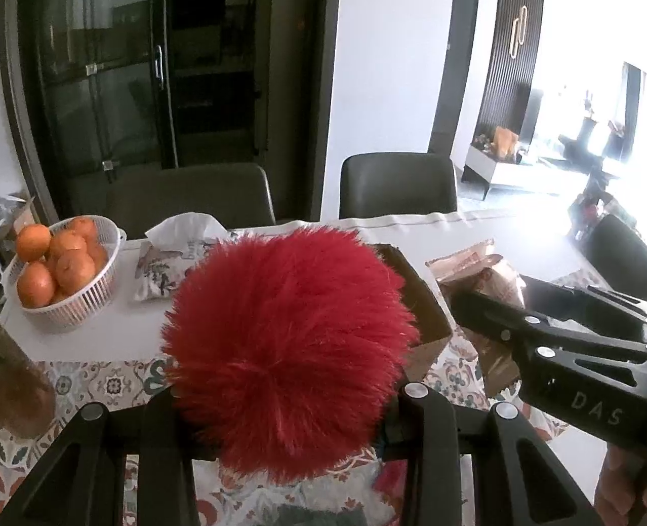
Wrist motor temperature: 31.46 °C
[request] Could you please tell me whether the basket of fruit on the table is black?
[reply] No, it's white.
[request] Give me the range from the camera to the tissue pack located at (170,269).
[reply] Looking through the camera, the tissue pack located at (170,269) is about 44.6 cm away.
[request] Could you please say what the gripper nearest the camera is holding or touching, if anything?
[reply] It appears to be holding a fluffy red ball between its black jaws.
[request] Give me the range from the camera to pixel (330,88).
[reply] The range from the camera to pixel (330,88) is 123.4 cm.
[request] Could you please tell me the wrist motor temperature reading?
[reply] 31.46 °C
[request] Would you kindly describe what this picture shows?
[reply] A black gripper is at a dining table with a fluffy red ball, a white basket of orange fruit, a tissue pack and a patterned runner, with dark chairs behind.
[request] Compute the depth of the fluffy red pom-pom located at (292,355) in camera coordinates.
[reply] The estimated depth of the fluffy red pom-pom located at (292,355) from the camera is 6.8 cm.
[request] Tell me if pixel (172,102) is nearer to the camera than 70 cm. Reply YES or NO.
[reply] NO
